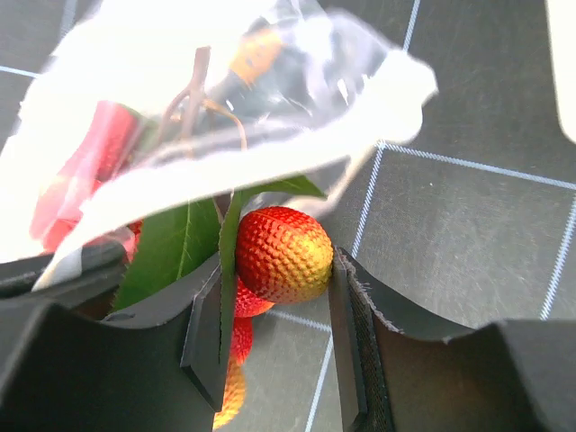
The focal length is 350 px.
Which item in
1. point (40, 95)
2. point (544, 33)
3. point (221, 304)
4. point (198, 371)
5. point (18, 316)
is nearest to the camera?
point (18, 316)

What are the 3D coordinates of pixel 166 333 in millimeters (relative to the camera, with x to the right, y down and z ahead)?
(-23, 22, 66)

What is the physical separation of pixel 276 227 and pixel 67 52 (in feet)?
0.669

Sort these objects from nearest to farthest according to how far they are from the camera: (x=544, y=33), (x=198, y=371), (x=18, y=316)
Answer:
(x=18, y=316) → (x=198, y=371) → (x=544, y=33)

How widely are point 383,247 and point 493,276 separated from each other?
2.34 inches

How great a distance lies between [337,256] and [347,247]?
0.239ft

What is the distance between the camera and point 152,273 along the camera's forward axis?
10.0 cm

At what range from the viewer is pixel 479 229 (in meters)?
0.188

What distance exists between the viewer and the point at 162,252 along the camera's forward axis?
0.102 metres

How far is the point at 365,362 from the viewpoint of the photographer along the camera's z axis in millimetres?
80

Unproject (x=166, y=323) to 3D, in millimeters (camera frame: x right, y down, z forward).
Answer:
(-23, 20, 66)

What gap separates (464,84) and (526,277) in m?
0.108

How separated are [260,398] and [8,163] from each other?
0.223m

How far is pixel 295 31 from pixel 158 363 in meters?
0.185

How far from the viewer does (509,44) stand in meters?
0.184

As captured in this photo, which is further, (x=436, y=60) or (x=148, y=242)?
(x=436, y=60)

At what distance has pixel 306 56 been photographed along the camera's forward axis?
19.2cm

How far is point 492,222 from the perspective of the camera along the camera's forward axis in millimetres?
187

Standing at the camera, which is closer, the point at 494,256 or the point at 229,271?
the point at 229,271

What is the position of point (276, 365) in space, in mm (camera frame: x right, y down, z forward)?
(-7, 88, 207)

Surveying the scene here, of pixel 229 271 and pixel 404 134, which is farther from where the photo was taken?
pixel 404 134

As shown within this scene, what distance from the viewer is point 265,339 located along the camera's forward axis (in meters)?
0.208

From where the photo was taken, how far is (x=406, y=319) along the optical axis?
0.073m
